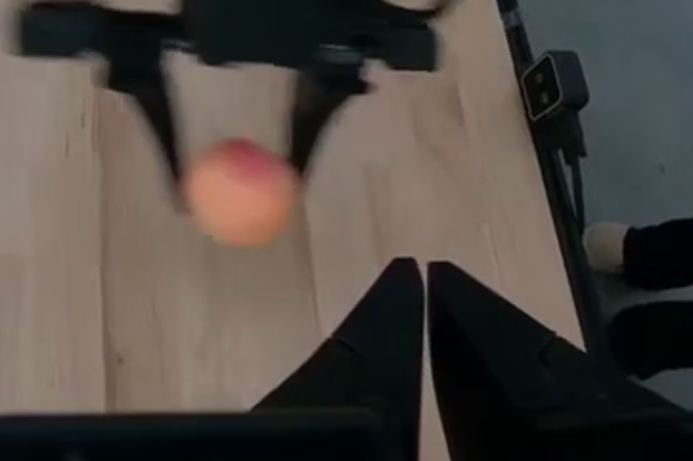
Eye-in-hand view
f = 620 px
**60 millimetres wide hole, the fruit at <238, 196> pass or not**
Yes.

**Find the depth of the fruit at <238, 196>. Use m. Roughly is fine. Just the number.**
0.28

